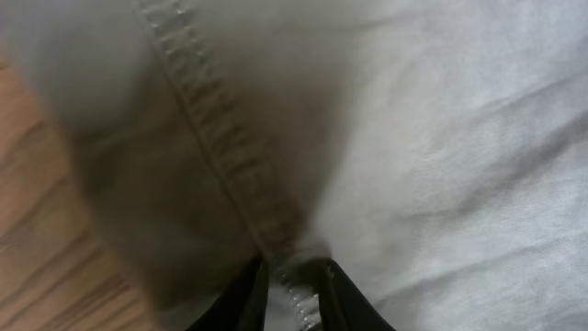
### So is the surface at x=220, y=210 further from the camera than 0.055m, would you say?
Yes

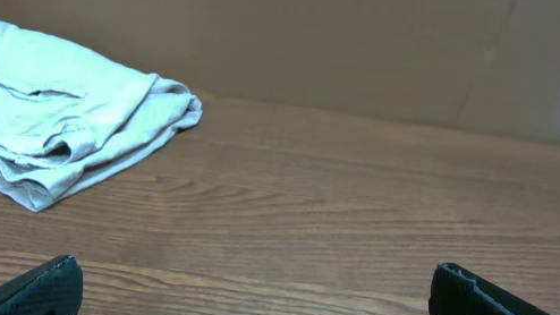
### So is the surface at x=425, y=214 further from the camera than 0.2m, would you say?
Yes

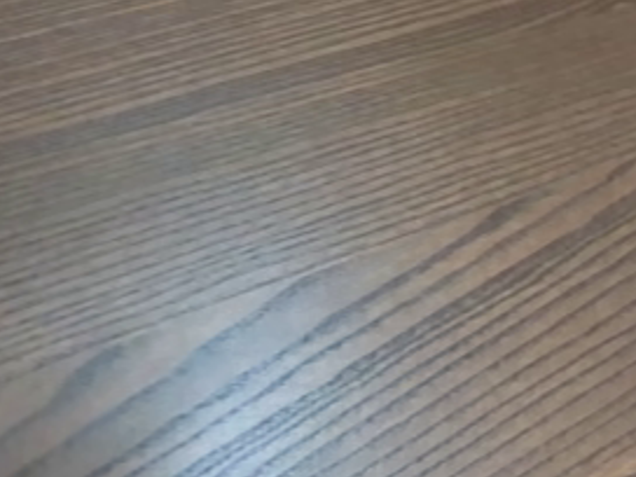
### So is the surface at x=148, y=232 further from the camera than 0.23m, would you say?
Yes

